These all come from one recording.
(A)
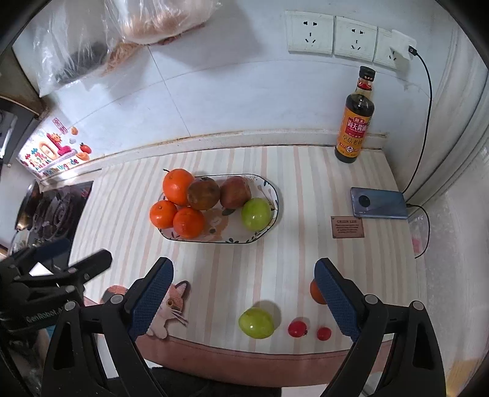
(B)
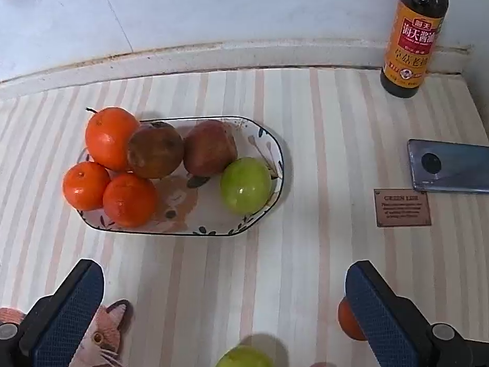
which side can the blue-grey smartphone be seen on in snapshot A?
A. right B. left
A. right
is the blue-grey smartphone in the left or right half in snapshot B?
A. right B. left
A. right
